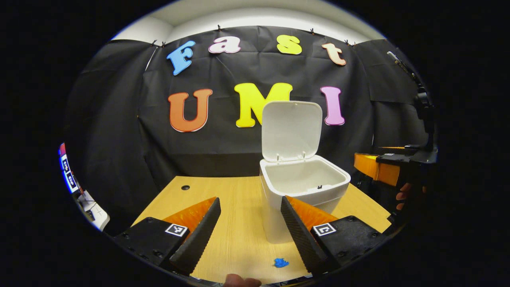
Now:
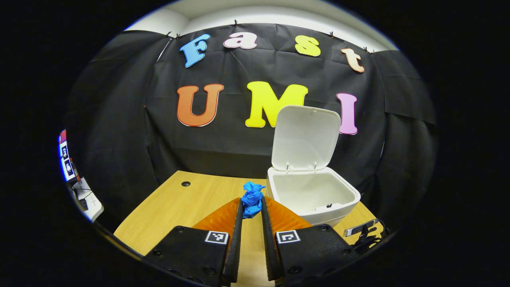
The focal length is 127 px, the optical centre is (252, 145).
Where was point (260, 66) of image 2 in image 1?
[245, 68]
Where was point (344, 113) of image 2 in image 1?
[329, 105]
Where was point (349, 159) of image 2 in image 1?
[341, 149]
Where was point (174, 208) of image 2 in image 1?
[172, 211]
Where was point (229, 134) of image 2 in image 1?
[222, 135]
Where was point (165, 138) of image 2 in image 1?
[161, 146]
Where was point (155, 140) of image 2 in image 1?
[151, 148]
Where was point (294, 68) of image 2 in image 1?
[277, 68]
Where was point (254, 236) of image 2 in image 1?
[257, 232]
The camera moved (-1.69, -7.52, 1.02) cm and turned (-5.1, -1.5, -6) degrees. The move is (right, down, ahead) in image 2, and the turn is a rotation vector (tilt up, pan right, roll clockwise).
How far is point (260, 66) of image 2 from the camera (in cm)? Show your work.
Match in image 1: (245, 68)
Lens distortion: too large to triangulate
Depth ≈ 59.2 cm
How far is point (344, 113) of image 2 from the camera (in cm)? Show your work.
Match in image 1: (329, 105)
Lens distortion: too large to triangulate
Depth ≈ 62.6 cm
